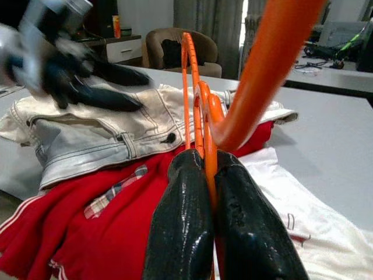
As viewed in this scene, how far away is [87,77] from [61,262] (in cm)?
21.4

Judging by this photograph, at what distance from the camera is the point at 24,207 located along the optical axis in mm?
303

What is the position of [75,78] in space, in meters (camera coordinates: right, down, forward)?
(-0.118, -0.062, 0.253)

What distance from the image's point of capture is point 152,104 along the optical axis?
400 millimetres

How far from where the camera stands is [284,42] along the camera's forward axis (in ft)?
0.129

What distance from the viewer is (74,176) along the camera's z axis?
0.332 metres

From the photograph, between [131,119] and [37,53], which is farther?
[131,119]

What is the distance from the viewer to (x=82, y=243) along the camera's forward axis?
26.9 cm

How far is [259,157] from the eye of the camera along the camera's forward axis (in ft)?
1.342

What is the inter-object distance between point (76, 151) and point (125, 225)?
0.476 ft

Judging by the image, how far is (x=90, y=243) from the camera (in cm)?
26.5

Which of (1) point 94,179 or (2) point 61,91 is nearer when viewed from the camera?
(2) point 61,91

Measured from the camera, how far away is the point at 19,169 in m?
0.387

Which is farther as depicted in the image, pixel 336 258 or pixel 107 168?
pixel 107 168

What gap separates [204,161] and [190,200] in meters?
0.024

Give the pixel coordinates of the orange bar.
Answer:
[205,136]

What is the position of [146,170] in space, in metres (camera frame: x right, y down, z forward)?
(-0.056, 0.049, 0.344)

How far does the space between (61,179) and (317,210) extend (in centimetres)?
34.9
